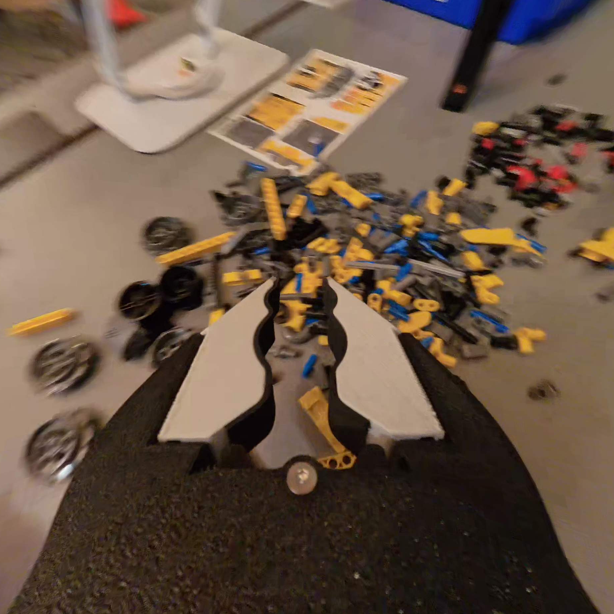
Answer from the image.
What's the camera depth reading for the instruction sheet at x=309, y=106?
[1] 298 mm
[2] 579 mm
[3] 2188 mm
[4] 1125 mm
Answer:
1
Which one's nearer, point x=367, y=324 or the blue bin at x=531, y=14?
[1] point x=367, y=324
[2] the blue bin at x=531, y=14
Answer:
1
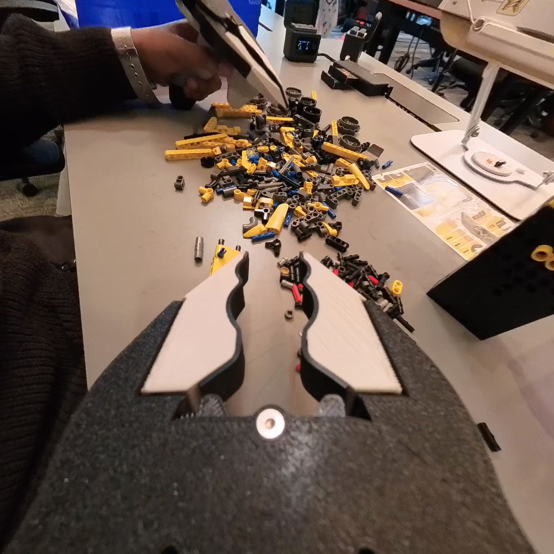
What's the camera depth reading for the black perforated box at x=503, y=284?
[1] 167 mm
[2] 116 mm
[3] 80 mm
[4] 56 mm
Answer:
1
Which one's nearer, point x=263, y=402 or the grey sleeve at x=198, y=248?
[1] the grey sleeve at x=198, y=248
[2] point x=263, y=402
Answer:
2
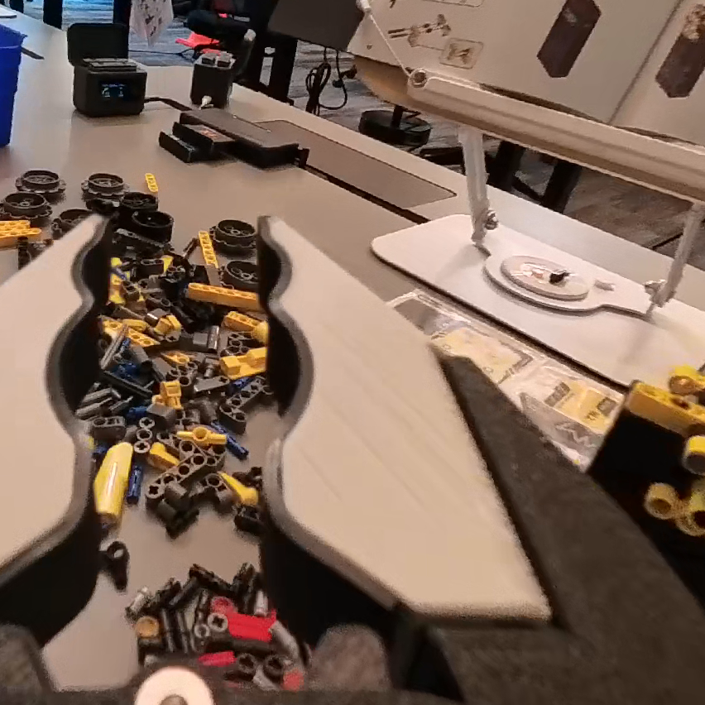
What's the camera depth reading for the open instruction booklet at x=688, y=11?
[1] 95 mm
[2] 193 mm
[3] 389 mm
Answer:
3
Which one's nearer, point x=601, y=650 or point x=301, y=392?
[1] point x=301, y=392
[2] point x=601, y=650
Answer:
2
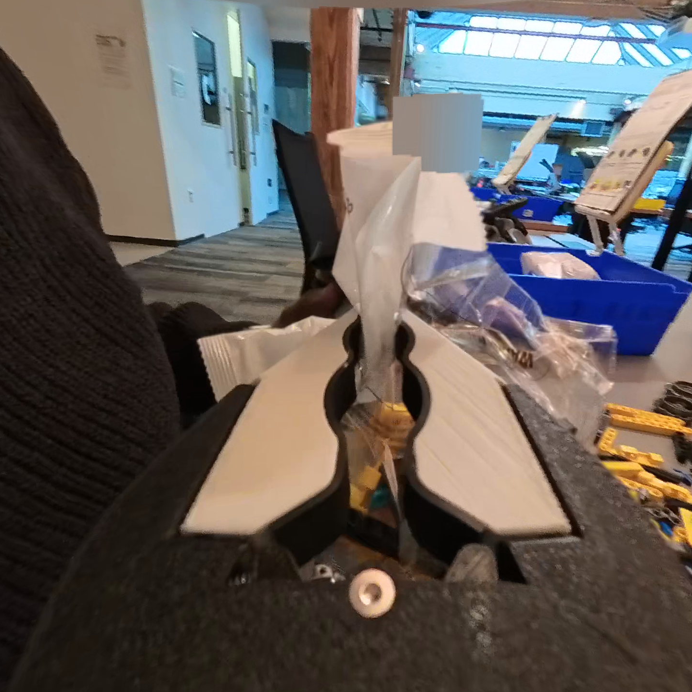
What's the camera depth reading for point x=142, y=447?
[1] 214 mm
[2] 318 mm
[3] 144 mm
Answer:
1
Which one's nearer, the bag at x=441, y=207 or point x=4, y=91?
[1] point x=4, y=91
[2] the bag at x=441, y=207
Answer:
2
